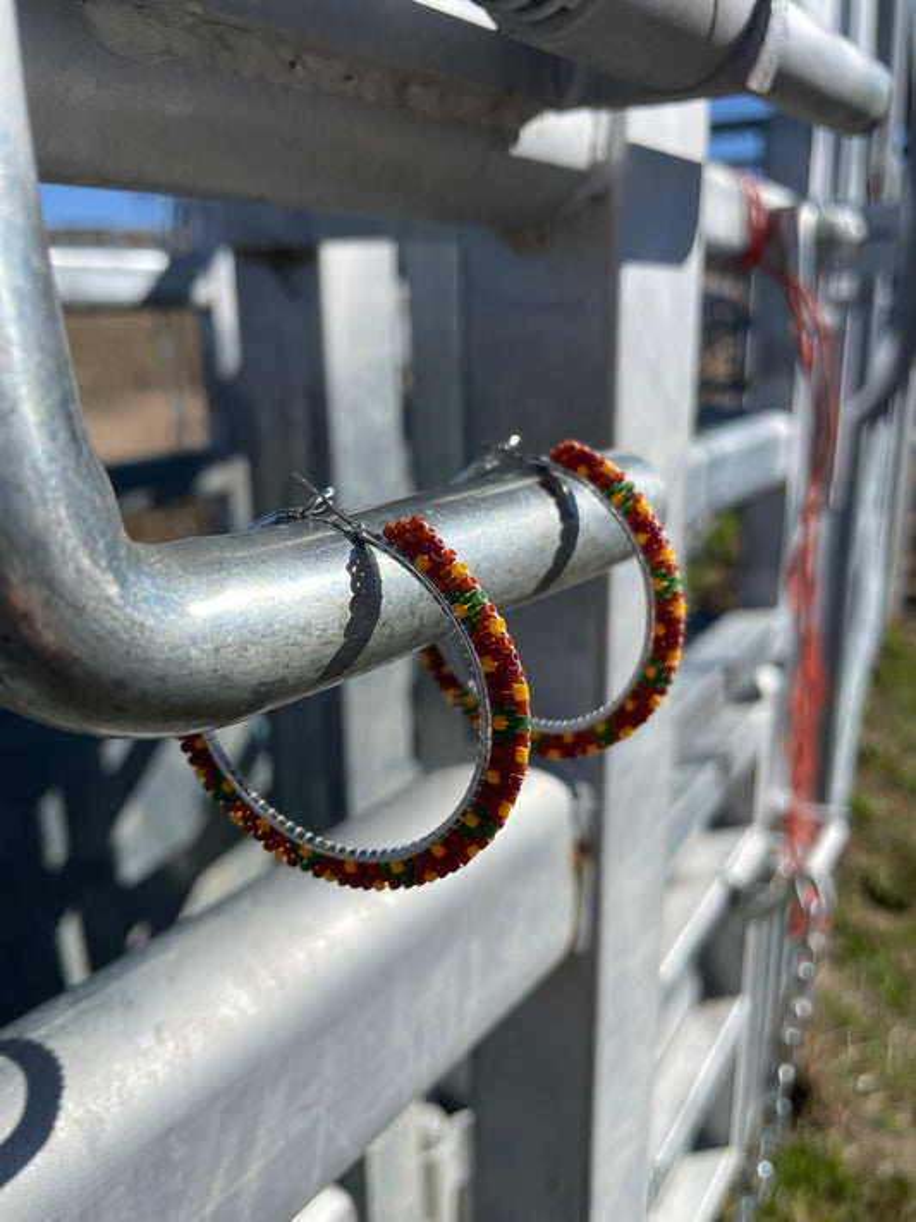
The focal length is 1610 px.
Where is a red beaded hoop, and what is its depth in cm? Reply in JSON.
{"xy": [490, 758], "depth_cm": 24.6}
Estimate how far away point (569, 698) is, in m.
0.366
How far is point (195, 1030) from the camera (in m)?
0.285
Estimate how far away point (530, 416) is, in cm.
35.4
